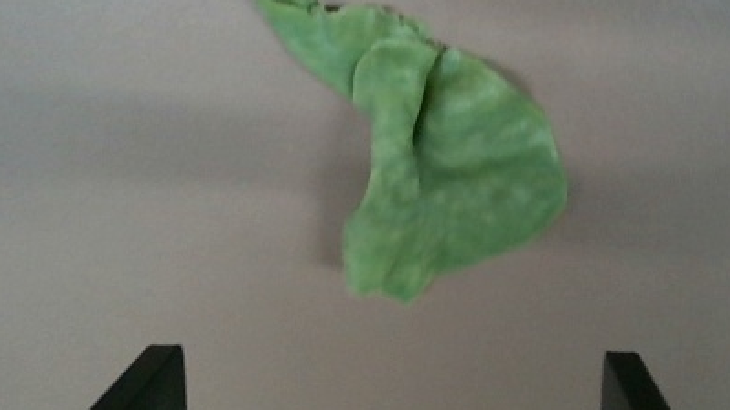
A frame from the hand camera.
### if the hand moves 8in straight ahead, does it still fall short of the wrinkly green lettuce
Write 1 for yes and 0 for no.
0

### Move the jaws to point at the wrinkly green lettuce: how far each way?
right by 0.8in; up by 1.1in

